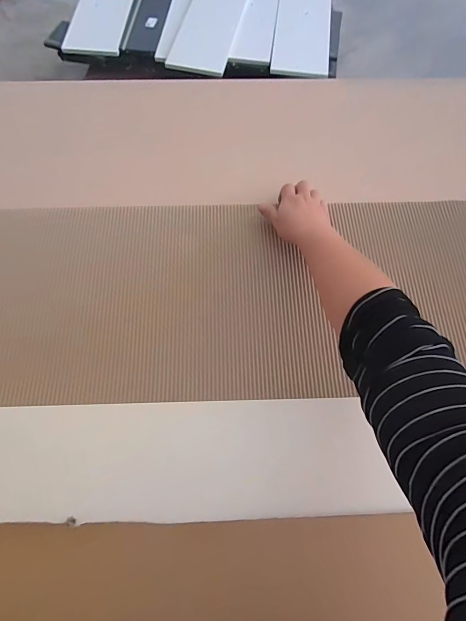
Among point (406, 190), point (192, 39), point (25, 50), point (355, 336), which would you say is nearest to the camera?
point (355, 336)

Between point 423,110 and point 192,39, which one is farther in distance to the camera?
point 192,39

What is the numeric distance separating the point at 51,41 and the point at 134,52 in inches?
13.22

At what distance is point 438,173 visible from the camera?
951 millimetres

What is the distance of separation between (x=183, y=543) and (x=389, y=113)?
108.3 centimetres

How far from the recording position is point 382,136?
0.98 metres

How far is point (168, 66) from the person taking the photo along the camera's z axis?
1.41 metres

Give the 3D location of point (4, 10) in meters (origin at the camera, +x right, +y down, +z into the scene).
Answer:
(-1.140, -1.497, 1.720)

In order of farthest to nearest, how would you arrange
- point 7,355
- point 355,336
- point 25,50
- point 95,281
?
point 25,50, point 95,281, point 7,355, point 355,336

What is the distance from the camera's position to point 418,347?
292 millimetres

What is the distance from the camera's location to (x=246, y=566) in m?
0.43

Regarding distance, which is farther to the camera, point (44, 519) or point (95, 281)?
point (95, 281)

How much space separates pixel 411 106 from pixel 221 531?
105.9 centimetres

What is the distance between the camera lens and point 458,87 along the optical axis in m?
0.83

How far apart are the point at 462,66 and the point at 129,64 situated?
1.67 m

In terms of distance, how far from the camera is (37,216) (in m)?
0.76

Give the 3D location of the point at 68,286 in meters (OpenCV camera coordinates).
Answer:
(-0.389, -0.057, 0.816)

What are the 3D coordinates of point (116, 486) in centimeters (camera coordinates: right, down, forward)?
(-13.2, 19.9, 39.0)

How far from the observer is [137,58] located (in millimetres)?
1434

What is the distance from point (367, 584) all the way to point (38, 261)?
0.82 metres

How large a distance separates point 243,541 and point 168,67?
164.4 cm

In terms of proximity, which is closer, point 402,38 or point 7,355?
point 7,355

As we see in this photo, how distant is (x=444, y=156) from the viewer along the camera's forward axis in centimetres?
92.6
